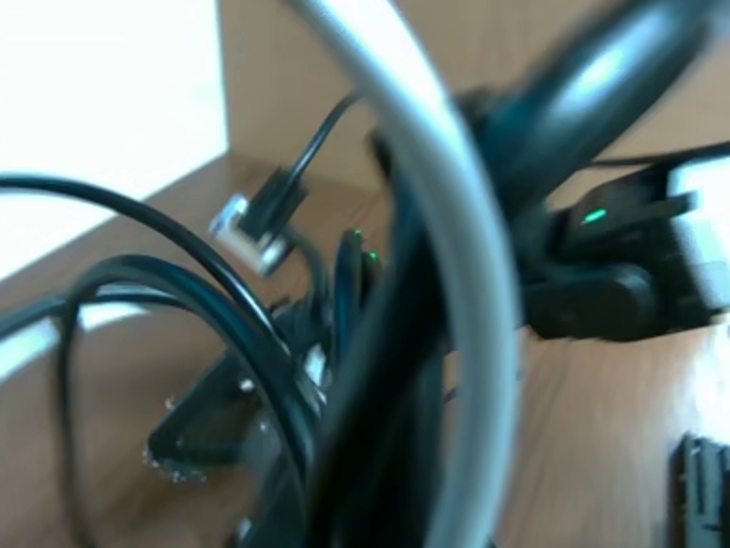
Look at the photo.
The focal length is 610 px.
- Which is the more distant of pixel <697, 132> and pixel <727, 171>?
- pixel <697, 132>
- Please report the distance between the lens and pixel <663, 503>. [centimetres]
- 51.6 centimeters
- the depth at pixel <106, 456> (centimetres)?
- 51.2 centimeters
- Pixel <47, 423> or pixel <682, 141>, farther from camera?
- pixel <682, 141>
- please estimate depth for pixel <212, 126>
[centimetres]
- 101.3 centimeters
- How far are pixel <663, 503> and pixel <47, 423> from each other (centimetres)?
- 53.9 centimeters
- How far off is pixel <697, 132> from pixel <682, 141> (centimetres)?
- 2.0 centimeters
